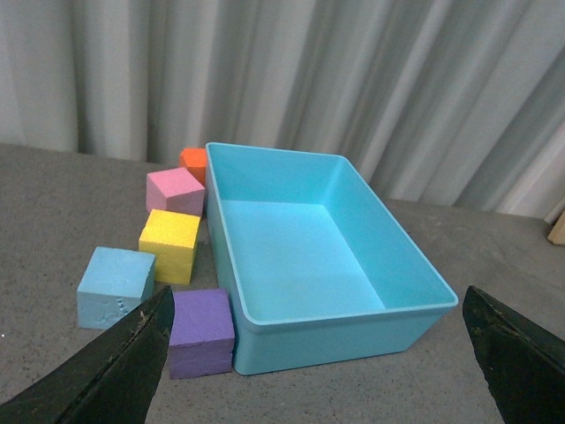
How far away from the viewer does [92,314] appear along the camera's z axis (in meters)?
0.34

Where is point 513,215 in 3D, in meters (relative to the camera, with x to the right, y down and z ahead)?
(0.555, -0.001, 0.840)

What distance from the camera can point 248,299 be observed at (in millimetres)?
430

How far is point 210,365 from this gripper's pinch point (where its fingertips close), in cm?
27.1

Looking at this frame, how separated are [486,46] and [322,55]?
281 mm

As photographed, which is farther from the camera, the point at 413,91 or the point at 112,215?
the point at 413,91

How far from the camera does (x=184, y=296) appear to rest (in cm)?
34.1

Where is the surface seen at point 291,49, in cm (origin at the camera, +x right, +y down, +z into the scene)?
(1.4, -26.7, 56.2)

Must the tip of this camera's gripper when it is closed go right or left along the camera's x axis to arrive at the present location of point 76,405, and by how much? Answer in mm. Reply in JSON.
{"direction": "left", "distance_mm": 43}

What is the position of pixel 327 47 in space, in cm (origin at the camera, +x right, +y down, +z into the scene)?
(7.7, -29.6, 61.2)

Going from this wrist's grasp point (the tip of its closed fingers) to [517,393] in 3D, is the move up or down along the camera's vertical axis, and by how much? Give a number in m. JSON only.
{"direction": "down", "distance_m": 0.018}

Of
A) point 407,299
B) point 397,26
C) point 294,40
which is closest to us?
point 407,299

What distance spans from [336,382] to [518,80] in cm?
64.0

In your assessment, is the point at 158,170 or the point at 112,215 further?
the point at 158,170

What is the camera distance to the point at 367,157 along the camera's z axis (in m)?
0.70

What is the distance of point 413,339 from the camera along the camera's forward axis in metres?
0.40

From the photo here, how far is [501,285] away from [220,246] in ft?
1.64

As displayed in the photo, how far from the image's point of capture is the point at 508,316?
8.3 centimetres

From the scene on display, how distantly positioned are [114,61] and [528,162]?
2.769 feet

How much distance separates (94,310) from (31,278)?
0.348ft

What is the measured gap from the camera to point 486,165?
78.8cm

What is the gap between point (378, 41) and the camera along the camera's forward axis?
0.57 meters

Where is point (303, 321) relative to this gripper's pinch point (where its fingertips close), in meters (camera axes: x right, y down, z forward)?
(0.009, 0.067, 0.199)

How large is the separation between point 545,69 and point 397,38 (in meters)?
0.28

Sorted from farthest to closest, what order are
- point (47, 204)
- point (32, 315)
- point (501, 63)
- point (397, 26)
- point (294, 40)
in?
point (501, 63) → point (397, 26) → point (294, 40) → point (47, 204) → point (32, 315)

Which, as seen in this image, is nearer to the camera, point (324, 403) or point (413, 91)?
point (324, 403)

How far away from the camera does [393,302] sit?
1.508 ft
